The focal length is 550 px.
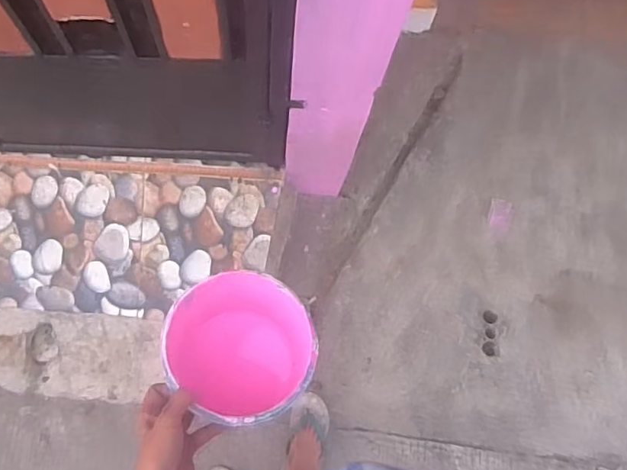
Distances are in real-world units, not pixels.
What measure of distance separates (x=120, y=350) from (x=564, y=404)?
47.88 inches

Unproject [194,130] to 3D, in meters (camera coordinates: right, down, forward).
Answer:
(-0.313, -0.274, 1.429)

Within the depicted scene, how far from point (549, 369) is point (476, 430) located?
0.913 feet

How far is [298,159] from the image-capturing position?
1.35 m

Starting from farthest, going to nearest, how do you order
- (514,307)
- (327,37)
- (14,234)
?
(514,307) → (14,234) → (327,37)

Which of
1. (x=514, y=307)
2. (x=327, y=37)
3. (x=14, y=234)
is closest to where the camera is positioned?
(x=327, y=37)

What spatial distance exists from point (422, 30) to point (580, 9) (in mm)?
477

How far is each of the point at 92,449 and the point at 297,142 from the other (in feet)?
3.15

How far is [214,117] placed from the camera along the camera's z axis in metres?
1.41

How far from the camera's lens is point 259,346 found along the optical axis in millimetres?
732

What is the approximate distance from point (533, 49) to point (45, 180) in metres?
1.56

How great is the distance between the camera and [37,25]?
904 mm

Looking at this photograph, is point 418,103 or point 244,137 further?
point 418,103

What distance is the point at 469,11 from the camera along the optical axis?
1.87 m

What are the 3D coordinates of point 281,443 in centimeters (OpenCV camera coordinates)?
(-8.4, 53.8, 137.8)

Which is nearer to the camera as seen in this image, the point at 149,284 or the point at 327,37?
the point at 327,37

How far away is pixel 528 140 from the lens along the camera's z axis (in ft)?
5.71

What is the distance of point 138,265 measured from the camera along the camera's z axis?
1.43 meters

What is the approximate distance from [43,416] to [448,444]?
1092 millimetres

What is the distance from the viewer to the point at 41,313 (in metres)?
1.42

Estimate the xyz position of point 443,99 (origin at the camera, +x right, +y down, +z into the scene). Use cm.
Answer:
(39.8, -41.9, 179.6)

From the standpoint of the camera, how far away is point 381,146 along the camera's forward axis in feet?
5.59

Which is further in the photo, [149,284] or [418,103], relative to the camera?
[418,103]
